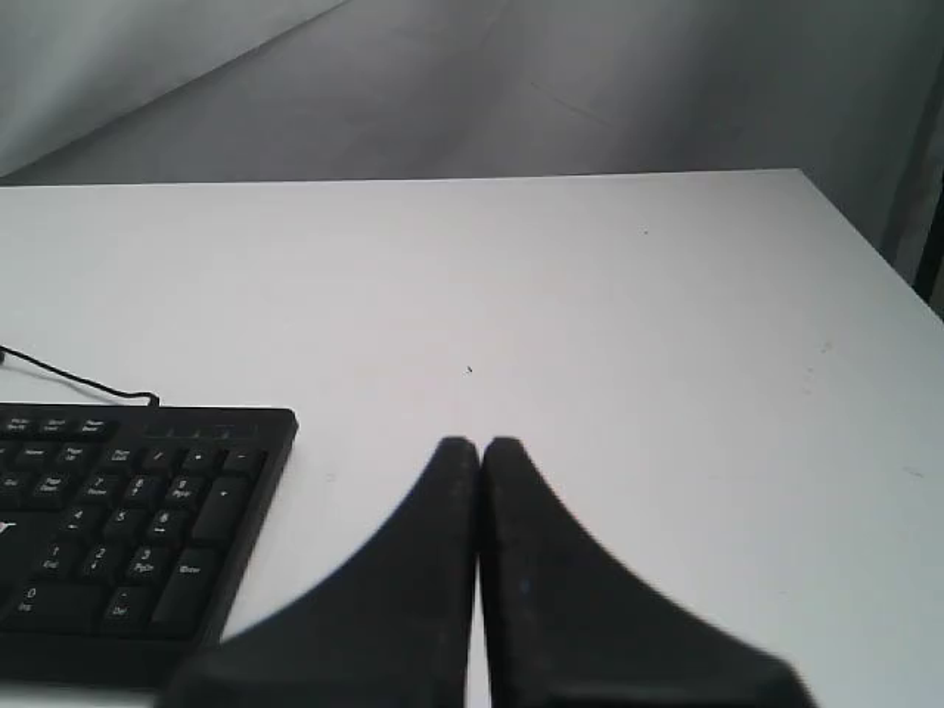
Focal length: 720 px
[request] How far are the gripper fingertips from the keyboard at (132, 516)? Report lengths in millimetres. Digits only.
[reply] 253
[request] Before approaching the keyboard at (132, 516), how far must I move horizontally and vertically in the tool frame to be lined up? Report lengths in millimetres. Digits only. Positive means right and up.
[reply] [-147, -116]
